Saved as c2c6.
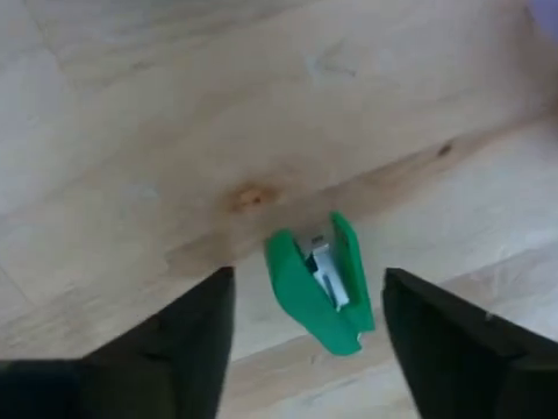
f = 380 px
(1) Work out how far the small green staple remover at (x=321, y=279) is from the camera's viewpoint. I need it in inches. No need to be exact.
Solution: About 4 inches from the camera.
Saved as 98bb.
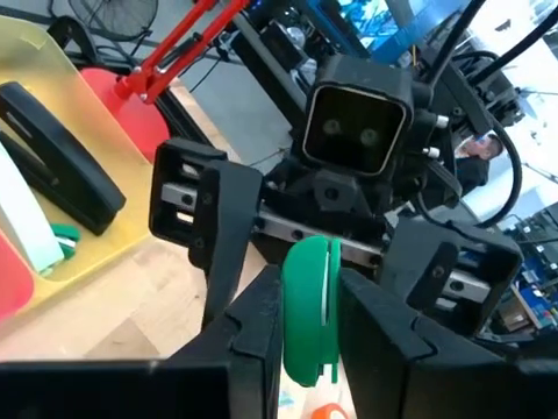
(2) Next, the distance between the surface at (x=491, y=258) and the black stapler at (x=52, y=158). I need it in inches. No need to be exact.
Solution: About 14 inches apart.
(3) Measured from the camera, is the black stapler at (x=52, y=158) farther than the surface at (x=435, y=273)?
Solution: yes
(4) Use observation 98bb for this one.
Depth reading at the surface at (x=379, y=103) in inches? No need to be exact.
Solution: That's 7 inches.
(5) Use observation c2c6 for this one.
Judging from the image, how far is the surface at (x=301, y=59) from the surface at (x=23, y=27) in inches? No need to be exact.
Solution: Somewhere around 3 inches.
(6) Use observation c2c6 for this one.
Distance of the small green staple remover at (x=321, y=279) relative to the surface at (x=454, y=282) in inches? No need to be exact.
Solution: Somewhere around 2 inches.
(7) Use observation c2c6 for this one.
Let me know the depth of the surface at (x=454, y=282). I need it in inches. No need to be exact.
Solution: It's about 5 inches away.
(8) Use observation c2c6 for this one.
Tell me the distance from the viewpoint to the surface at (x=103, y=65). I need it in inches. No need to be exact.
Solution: 4 inches or so.
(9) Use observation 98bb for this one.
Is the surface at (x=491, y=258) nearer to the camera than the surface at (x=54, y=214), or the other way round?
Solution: The surface at (x=491, y=258), by the look of it.
